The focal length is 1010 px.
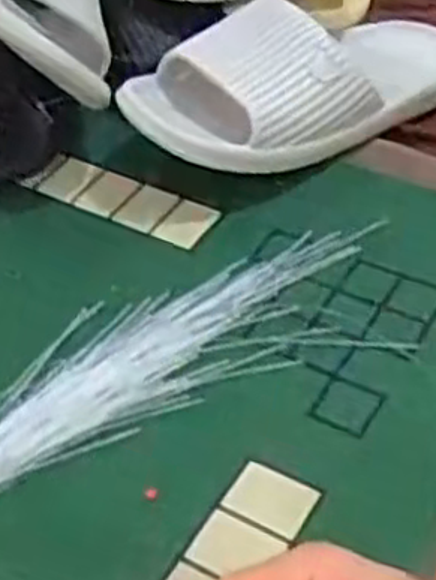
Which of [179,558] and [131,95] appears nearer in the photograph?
[179,558]

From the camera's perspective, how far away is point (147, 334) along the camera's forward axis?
56.6 cm

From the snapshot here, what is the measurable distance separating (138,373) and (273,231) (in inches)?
5.64

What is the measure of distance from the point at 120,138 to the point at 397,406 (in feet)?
0.964

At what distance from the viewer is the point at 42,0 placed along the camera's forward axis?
0.652m

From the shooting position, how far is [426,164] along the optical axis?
2.205 feet

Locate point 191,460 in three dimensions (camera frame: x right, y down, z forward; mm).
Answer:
(-13, 85, 511)

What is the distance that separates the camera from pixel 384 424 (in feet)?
1.712

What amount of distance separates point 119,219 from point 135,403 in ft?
0.516

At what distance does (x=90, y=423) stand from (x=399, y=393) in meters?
0.161

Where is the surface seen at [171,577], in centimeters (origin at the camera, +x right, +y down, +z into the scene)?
(-2.1, 13.0, 47.1)

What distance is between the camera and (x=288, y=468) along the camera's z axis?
509 millimetres

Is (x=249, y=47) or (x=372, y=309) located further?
(x=249, y=47)

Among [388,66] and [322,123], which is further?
[388,66]

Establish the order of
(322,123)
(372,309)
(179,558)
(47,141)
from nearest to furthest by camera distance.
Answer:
1. (179,558)
2. (372,309)
3. (322,123)
4. (47,141)

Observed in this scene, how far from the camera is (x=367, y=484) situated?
49.6cm

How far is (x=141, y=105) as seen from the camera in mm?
642

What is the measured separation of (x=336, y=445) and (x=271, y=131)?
218 millimetres

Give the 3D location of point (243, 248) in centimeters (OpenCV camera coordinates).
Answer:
(1.6, -2.7, 63.3)

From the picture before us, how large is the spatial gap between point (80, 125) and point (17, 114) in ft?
0.146

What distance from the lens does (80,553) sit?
0.488 metres

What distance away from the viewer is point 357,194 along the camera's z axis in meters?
0.650

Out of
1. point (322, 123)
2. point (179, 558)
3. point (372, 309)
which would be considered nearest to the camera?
point (179, 558)
